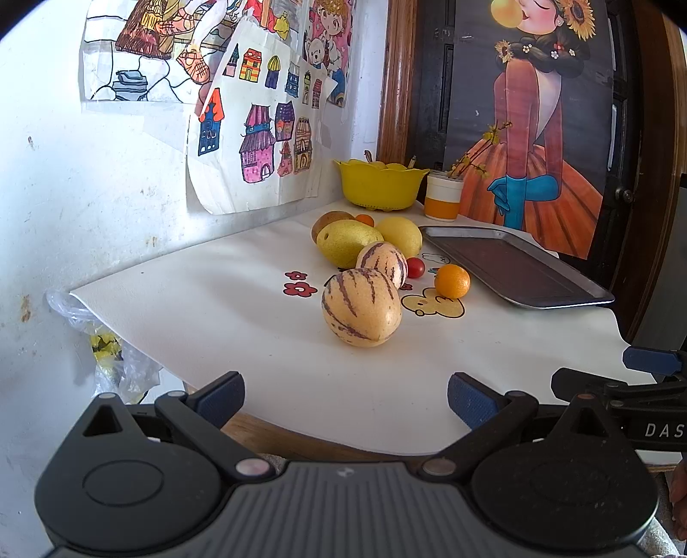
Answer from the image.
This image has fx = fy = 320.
What's the length of the vector from the cherry tomato at (415, 267) to the plastic bag at (107, 356)? Use cm. Tell me briefly. Answer: That's roughly 30.6 centimeters.
The white table at (215, 309) and the pear at (347, 243): which of them is farther from the lens? Tell me briefly. Answer: The pear, it's more distant.
What distance separates the yellow bowl at (380, 185) from the camera? Use cm. Tell me briefly. Answer: I'd say 61.7 centimeters.
Report the depth value at the lemon at (402, 236). Use cm. Tell me briefly. Answer: It's 35.2 centimeters away.
In this photo, does the plastic bag at (107, 356) lie less than 8 centimeters from the point the shot was taken from? Reply YES or NO. Answer: NO
